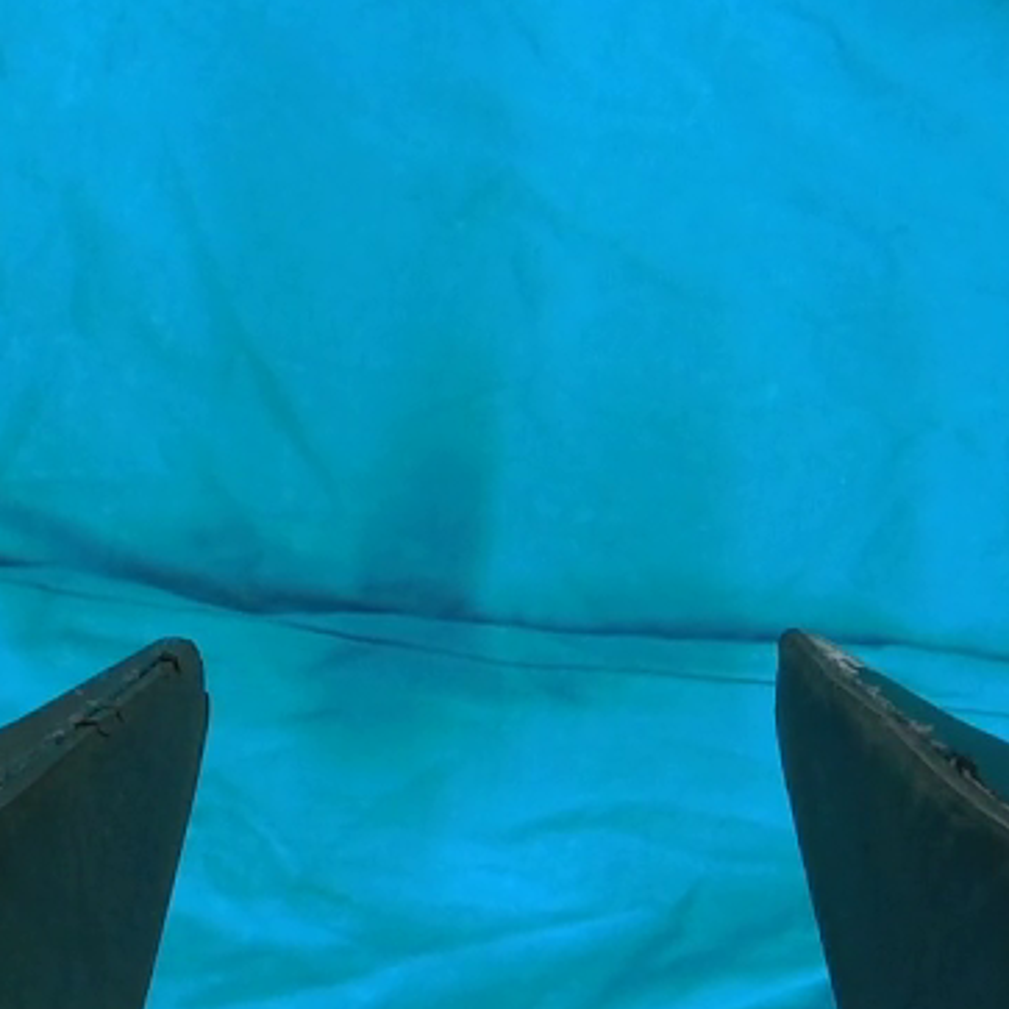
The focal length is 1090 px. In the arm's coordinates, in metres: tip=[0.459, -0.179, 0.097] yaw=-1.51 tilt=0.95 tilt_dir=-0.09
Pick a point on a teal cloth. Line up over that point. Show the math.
Teal cloth: at (473, 293)
Spot straight below the gripper: (423, 642)
Offset right in the image ≈ 0.010 m
Offset up in the image ≈ 0.071 m
Image right, in the arm's axes = (cos(yaw), sin(yaw)) = (cos(-1.51), sin(-1.51)) = (0.061, -0.998)
Image up, in the arm's axes = (-sin(yaw), cos(yaw)) = (0.998, 0.061)
Move = offset right × image right + offset up × image up = 0.010 × (0.061, -0.998) + 0.071 × (0.998, 0.061) = (0.071, -0.006) m
Goal = tip + move = (0.459, -0.179) + (0.071, -0.006) = (0.530, -0.185) m
Length of the move = √(0.071² + (-0.006)²) = 0.071 m
Lined up before the move (within 0.02 m)? 0.071 ≥ 0.02, so no
